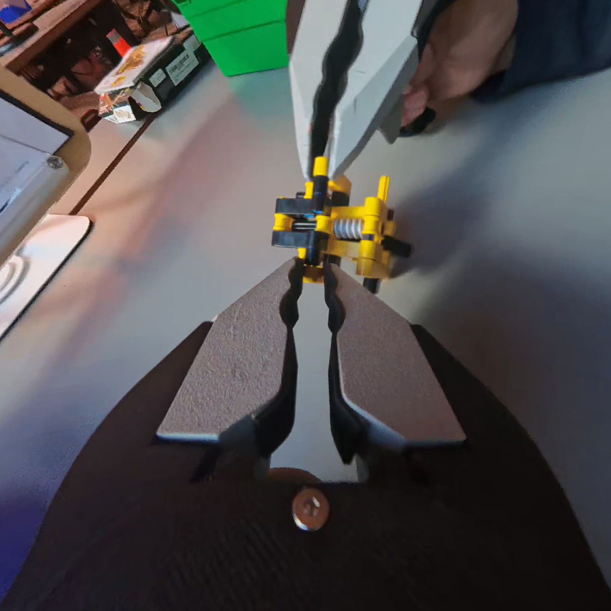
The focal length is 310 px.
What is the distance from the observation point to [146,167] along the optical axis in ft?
1.299

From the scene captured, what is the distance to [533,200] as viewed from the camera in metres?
0.182

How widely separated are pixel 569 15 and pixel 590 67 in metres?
0.039

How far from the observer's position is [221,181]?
318mm

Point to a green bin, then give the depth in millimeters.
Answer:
(241, 14), 354 millimeters

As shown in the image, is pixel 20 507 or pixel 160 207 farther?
pixel 160 207

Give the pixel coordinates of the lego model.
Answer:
[338,229]

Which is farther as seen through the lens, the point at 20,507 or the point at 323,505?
the point at 20,507

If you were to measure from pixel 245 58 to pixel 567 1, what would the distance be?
36.3 centimetres

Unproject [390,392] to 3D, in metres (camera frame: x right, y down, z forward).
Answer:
(0.020, 0.021, 0.074)

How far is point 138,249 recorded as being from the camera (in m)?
0.309

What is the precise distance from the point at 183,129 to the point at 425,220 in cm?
37.3

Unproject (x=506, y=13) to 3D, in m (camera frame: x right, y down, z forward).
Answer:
(0.120, -0.174, 0.173)

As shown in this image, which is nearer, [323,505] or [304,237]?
[323,505]

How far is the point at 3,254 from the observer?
0.873 ft

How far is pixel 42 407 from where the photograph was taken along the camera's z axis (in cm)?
24.7

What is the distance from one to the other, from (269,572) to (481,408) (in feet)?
0.175

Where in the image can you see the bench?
[146,284]

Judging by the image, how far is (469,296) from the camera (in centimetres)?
16.9

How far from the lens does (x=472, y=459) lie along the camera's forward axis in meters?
0.061
